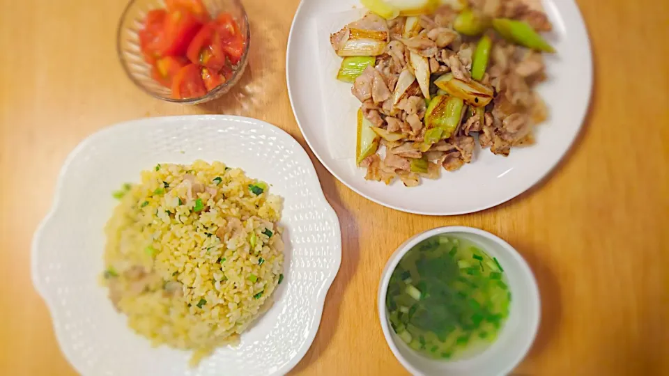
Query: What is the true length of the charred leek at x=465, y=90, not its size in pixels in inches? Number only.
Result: 1.8
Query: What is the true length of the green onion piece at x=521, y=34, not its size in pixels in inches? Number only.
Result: 2.1
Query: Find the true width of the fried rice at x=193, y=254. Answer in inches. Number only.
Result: 5.6
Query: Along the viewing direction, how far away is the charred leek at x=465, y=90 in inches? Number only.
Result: 17.1
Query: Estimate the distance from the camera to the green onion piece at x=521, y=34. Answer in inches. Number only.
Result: 17.7
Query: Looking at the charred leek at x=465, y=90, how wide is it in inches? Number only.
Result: 0.6
